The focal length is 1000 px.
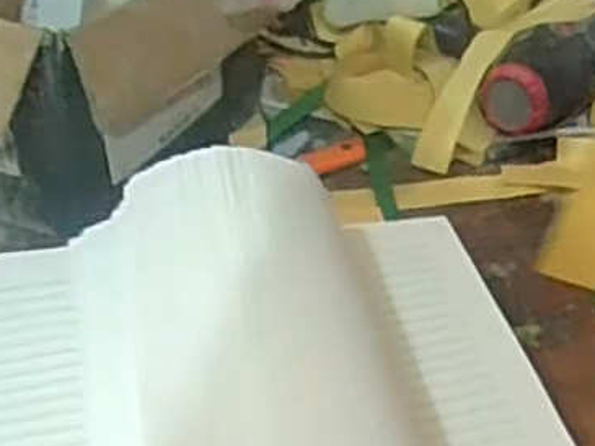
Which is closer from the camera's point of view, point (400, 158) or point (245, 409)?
point (245, 409)

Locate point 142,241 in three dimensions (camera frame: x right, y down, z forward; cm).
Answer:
(-8.7, 1.0, 58.4)

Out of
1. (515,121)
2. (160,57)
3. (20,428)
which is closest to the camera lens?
(20,428)

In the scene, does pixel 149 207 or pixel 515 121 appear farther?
pixel 515 121

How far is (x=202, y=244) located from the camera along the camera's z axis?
0.56m

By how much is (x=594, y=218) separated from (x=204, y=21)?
342mm

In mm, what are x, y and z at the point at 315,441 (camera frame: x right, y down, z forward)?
(8, 97, 451)

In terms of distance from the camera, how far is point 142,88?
687mm

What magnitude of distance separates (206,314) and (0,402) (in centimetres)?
10.7

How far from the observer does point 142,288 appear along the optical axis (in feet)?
1.82

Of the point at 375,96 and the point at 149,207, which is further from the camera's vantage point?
the point at 375,96

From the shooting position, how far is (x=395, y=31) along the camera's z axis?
0.87 meters

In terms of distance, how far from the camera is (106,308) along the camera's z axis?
55.5cm

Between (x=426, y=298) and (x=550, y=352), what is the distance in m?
0.11

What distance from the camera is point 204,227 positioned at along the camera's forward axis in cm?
57.3

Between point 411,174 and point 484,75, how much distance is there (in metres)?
0.10

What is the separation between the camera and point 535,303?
2.254ft

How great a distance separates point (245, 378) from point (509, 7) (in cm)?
59.4

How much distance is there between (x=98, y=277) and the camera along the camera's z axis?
22.61 inches

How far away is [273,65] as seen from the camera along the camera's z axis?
0.91 meters

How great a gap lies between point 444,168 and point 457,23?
171 millimetres

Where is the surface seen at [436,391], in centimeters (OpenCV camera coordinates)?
(7.5, 9.2, 54.6)

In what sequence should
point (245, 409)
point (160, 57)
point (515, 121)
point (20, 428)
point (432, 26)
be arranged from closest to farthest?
1. point (245, 409)
2. point (20, 428)
3. point (160, 57)
4. point (515, 121)
5. point (432, 26)
